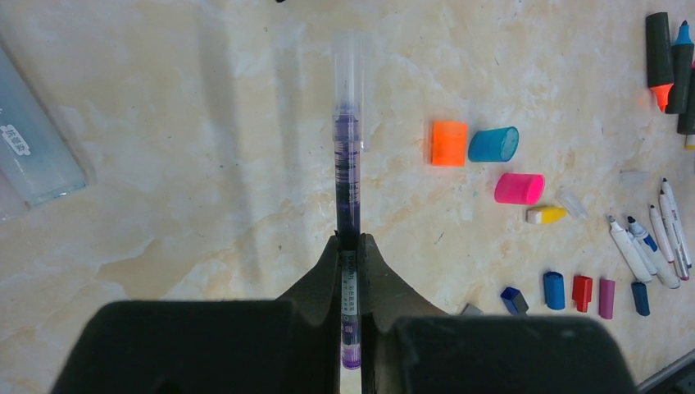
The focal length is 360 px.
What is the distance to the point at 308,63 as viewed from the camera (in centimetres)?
20.9

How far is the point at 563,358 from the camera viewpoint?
31 millimetres

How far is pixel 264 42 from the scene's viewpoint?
7.76 inches

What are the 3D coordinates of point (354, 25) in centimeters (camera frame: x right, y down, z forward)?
(0.1, -10.7, 22.1)

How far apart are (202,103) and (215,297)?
0.106 metres

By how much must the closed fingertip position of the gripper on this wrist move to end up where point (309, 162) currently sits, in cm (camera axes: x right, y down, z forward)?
(-2.7, -4.0, 6.5)

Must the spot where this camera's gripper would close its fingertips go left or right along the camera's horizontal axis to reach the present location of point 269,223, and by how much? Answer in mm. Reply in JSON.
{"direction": "left", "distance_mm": 49}

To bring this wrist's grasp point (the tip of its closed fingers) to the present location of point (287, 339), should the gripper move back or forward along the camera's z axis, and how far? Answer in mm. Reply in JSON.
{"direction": "back", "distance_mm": 114}

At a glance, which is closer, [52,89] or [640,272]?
[52,89]

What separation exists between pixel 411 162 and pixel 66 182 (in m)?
0.192

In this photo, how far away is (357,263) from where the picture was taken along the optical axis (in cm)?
10.8

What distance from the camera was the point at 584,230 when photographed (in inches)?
13.70

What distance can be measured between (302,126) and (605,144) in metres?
0.317

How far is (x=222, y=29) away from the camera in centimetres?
18.7

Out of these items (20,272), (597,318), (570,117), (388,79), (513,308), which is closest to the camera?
(20,272)

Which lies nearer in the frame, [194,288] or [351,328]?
[351,328]

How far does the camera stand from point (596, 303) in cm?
36.6

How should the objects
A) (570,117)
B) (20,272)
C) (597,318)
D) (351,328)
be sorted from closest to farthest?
(351,328), (20,272), (570,117), (597,318)

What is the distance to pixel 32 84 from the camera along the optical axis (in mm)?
154

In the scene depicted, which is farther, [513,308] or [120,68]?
[513,308]

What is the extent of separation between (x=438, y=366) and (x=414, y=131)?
22.7 centimetres

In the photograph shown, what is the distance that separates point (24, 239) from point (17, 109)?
57mm

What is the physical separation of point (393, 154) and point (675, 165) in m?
0.402

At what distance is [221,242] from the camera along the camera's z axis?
0.195 meters

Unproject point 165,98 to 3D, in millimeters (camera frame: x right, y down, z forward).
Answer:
(-95, -50, 177)

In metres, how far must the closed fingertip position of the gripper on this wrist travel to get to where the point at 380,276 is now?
0.051

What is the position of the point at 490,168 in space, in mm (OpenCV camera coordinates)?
(110, -23, 283)
